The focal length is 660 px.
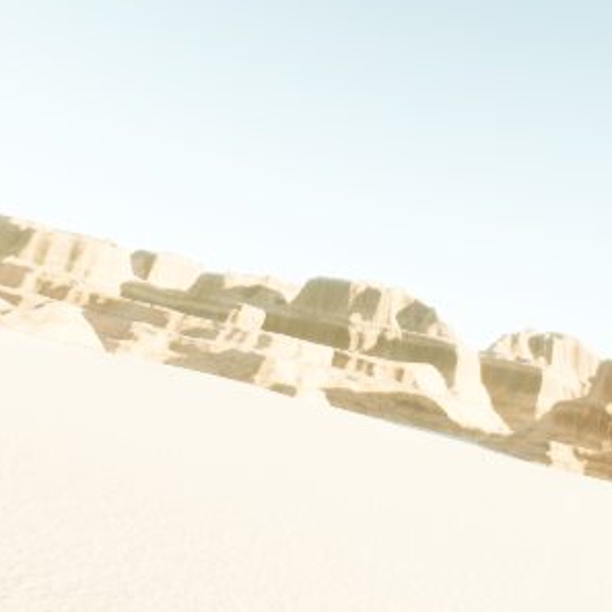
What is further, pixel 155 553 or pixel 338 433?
pixel 338 433

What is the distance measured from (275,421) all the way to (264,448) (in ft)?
60.6

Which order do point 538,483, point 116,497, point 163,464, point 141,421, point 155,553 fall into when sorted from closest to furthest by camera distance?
point 155,553 → point 116,497 → point 163,464 → point 141,421 → point 538,483

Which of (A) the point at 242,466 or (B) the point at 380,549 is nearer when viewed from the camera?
(B) the point at 380,549

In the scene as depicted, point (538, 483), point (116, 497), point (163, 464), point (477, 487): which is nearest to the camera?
point (116, 497)

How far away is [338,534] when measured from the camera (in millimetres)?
23599

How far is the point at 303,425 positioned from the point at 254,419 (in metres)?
6.80

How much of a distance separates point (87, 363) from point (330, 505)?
165 ft

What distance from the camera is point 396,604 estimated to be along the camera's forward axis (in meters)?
17.7

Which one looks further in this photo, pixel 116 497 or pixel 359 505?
pixel 359 505

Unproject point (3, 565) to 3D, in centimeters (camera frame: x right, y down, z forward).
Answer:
(-558, 467, 1466)

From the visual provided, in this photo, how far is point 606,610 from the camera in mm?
21739

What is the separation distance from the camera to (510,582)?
74.0ft

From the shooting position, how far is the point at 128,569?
15965 mm

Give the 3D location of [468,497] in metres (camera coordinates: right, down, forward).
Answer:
(9.71, 10.61, 40.25)

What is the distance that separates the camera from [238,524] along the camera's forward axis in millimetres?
21902

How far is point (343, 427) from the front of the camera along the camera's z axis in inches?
2769

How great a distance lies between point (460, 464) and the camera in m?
60.5

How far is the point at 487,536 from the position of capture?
2941 centimetres

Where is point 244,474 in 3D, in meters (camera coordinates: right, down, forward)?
(-2.30, 6.73, 30.45)

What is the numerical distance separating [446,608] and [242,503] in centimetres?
870

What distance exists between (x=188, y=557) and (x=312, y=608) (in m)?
3.39

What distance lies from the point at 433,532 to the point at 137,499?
11848 millimetres
